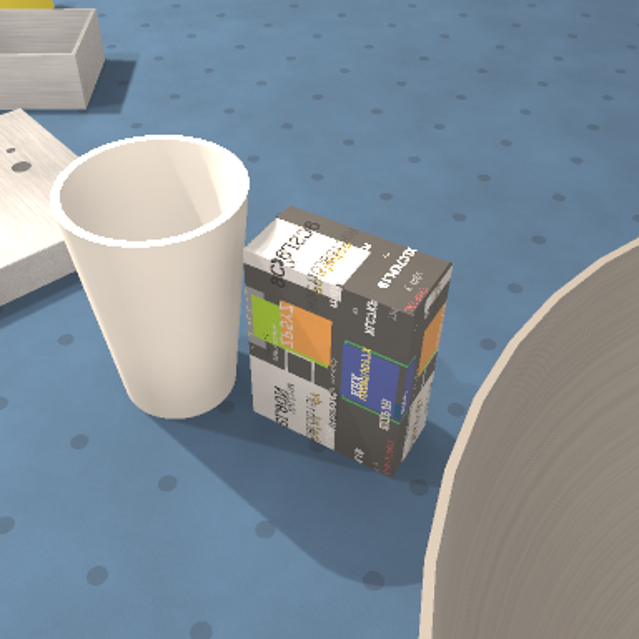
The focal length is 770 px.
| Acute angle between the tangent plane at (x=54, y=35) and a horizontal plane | 90° |
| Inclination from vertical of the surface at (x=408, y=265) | 90° |
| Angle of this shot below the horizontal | 44° |
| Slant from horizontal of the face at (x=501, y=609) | 66° |
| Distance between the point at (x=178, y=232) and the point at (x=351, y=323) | 4 inches |
